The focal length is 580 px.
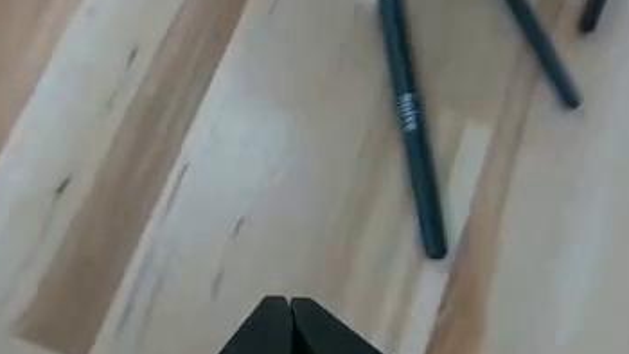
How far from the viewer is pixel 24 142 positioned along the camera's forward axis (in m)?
0.151

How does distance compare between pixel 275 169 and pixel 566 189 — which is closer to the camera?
pixel 275 169

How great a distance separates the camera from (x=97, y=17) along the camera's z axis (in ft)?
0.547

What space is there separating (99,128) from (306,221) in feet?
0.210

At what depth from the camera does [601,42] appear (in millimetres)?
215

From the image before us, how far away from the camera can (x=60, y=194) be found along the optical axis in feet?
0.494

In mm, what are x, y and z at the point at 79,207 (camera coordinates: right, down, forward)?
(-64, 8, 151)

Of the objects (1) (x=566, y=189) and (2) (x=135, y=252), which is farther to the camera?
(1) (x=566, y=189)

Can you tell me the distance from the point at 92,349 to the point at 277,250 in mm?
57

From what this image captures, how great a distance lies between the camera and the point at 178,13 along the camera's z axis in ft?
0.571

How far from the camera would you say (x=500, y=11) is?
0.207m

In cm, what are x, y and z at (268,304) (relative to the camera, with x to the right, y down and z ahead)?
(-0.8, 2.2, 10.0)

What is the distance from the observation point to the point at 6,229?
144 mm

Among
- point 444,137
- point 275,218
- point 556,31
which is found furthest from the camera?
point 556,31

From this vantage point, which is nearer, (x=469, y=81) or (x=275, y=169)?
(x=275, y=169)

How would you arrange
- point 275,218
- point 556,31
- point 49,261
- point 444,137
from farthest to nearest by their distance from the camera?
1. point 556,31
2. point 444,137
3. point 275,218
4. point 49,261

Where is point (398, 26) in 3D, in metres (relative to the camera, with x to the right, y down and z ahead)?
(0.025, -0.047, 0.192)

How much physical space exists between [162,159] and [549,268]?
4.80 inches

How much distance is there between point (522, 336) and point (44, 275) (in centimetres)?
13.8

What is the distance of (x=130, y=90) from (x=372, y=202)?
3.05 inches

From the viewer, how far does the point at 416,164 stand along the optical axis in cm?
18.2

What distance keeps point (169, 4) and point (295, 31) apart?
0.039m

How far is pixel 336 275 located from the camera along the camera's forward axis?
16.7 cm
